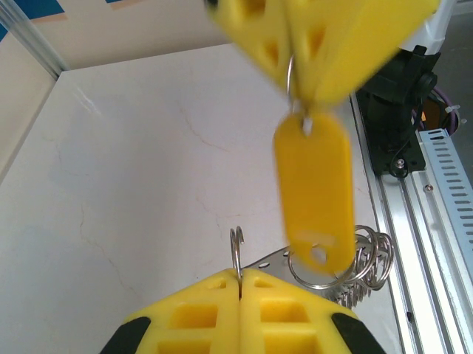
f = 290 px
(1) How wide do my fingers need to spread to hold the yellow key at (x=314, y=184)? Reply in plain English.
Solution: The real width of the yellow key at (x=314, y=184) is roughly 2.0 cm.
